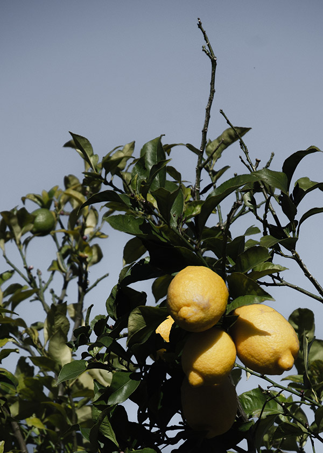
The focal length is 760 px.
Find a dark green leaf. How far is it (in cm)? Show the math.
Position in the image: (154, 159)
Edges: (151, 140), (158, 187)
Size in the image = √((158 - 151)² + (187 - 140)²) = 48 px
Real size ≈ 5.5 cm
Depth = focal length × real size / size in the image = 760 × 5.5 / 48 = 87.1 cm
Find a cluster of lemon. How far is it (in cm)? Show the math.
Position in the image: (220, 346)
Edges: (209, 269), (229, 429)
Size in the image = √((229 - 209)² + (429 - 269)²) = 161 px
Real size ≈ 15.7 cm
Depth = focal length × real size / size in the image = 760 × 15.7 / 161 = 74.1 cm
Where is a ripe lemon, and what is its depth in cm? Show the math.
Position in the image: (264, 339)
Edges: (240, 306), (287, 369)
Size in the image = √((287 - 240)² + (369 - 306)²) = 79 px
Real size ≈ 7.7 cm
Depth = focal length × real size / size in the image = 760 × 7.7 / 79 = 74.1 cm
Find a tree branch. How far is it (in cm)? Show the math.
Position in the image: (208, 110)
Edges: (198, 198), (200, 19)
Size in the image = √((200 - 198)² + (198 - 19)²) = 179 px
Real size ≈ 22.7 cm
Depth = focal length × real size / size in the image = 760 × 22.7 / 179 = 96.4 cm
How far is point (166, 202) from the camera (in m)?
0.774
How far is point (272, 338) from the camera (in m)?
0.738
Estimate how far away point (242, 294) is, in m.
0.750
